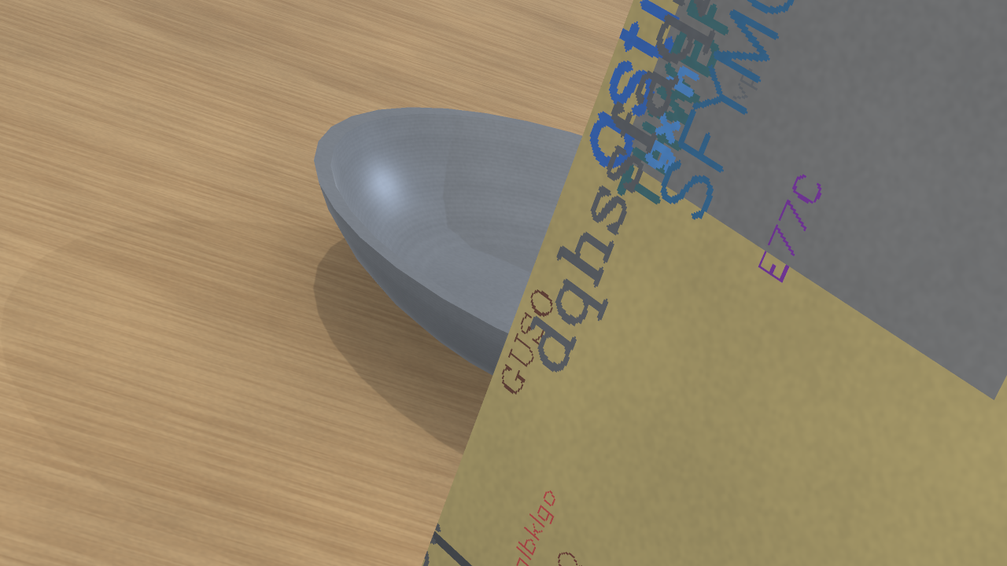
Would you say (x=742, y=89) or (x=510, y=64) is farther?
(x=510, y=64)

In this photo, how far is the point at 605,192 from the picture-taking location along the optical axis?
5.45 inches

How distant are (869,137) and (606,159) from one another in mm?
25

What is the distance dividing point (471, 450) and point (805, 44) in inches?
1.96

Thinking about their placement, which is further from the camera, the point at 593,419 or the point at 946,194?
the point at 593,419

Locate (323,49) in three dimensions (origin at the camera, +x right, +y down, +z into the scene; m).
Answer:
(-0.045, -0.059, 0.419)

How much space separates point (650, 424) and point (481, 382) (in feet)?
0.48

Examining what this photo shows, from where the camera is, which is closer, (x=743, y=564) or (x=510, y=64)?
(x=743, y=564)

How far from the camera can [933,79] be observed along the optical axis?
11.7 centimetres

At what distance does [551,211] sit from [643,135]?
0.21 m

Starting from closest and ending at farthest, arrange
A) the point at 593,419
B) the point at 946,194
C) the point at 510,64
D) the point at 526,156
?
1. the point at 946,194
2. the point at 593,419
3. the point at 526,156
4. the point at 510,64

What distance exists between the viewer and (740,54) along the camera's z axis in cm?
12.8

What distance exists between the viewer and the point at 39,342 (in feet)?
0.81

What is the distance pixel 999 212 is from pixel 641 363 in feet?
0.11

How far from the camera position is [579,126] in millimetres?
432

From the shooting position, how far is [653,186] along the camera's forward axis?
13.5 cm

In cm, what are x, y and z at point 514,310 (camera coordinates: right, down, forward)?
(0.2, 0.5, 30.3)

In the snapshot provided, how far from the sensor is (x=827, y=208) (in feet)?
0.41

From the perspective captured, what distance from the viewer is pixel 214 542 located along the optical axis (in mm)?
216

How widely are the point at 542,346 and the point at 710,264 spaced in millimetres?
20

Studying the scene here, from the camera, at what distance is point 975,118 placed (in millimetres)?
115

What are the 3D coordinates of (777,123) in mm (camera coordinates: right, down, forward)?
(21, -12, 126)

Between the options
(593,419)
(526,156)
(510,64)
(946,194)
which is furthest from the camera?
(510,64)
